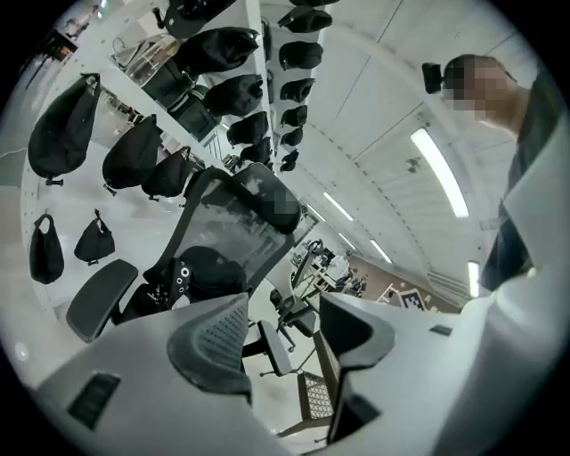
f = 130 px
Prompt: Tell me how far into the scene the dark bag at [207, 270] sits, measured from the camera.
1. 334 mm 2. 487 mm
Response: 2

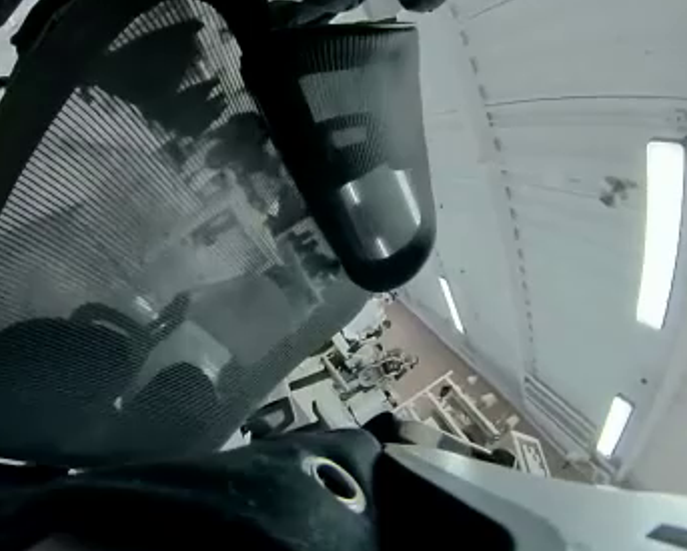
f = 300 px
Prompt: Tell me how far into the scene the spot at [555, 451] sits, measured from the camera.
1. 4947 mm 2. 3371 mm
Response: 2

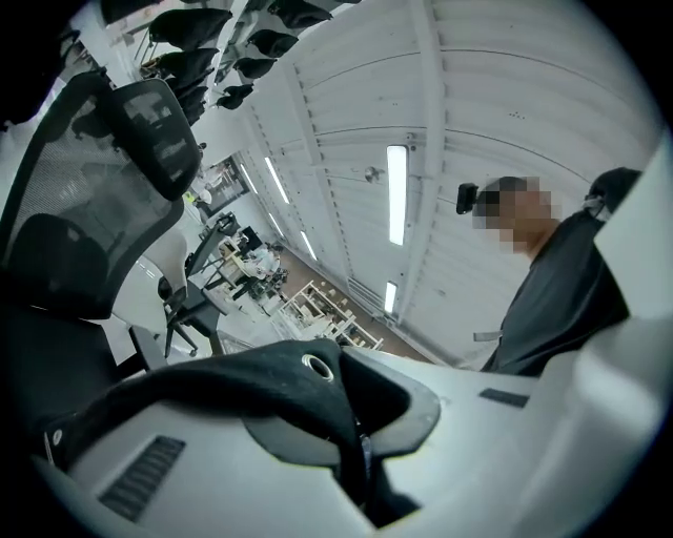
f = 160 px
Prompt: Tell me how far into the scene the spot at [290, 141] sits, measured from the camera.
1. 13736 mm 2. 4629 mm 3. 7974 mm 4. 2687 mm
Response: 4

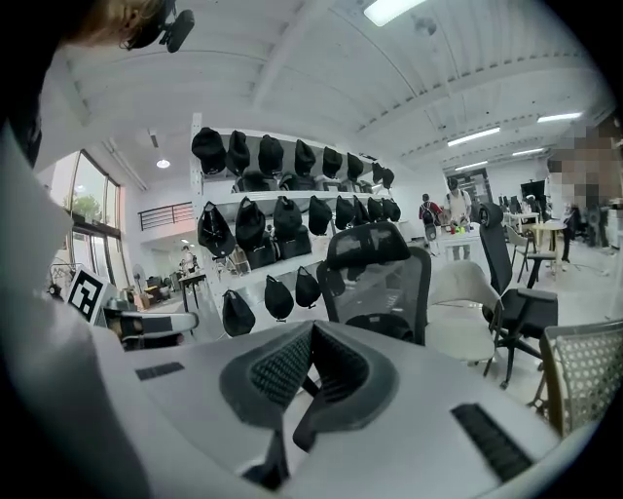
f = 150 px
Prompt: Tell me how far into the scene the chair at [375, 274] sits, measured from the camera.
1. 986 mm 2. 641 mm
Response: 2

